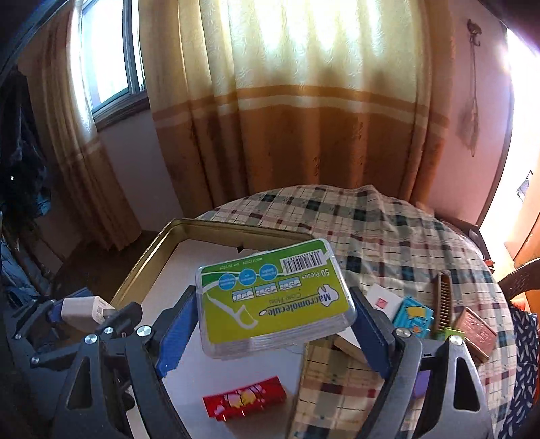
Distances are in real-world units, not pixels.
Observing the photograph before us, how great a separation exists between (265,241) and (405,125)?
52.3 centimetres

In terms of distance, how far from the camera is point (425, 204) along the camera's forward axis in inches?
21.28

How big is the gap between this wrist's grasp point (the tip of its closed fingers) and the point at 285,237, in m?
0.12

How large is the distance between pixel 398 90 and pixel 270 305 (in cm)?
63.6

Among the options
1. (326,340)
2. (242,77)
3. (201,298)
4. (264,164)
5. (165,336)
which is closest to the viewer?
(165,336)

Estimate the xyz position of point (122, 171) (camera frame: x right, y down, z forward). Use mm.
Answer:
(-838, -342, 899)

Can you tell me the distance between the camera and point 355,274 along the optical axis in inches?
9.51

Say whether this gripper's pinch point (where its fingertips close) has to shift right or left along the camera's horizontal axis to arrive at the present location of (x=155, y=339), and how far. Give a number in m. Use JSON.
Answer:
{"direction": "left", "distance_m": 0.047}

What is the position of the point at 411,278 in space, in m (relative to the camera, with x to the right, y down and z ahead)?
(0.183, 0.060, 0.223)

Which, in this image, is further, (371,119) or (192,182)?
(192,182)

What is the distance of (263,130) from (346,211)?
38.8 centimetres

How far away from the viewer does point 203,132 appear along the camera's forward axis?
0.59m

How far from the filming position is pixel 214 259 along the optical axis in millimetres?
260

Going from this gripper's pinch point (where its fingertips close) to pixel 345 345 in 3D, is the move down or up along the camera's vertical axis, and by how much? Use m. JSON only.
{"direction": "down", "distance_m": 0.068}

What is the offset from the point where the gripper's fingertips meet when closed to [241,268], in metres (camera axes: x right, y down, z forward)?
(-0.017, -0.018, -0.023)

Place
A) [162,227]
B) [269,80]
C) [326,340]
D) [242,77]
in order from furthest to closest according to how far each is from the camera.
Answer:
1. [162,227]
2. [269,80]
3. [242,77]
4. [326,340]

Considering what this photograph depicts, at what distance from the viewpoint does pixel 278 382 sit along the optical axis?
126 millimetres

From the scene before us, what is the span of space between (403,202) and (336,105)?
34.5 cm

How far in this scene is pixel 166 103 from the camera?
1.627 ft

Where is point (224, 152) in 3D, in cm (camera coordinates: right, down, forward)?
(-15.4, -25.9, 62.7)

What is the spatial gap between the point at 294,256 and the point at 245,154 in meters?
0.56

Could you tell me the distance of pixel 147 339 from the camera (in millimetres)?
63

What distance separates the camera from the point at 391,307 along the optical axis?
0.575 feet

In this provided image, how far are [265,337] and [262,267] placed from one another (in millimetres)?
35

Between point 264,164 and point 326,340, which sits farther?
point 264,164

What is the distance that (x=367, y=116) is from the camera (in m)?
0.48

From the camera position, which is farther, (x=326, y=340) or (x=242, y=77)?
(x=242, y=77)
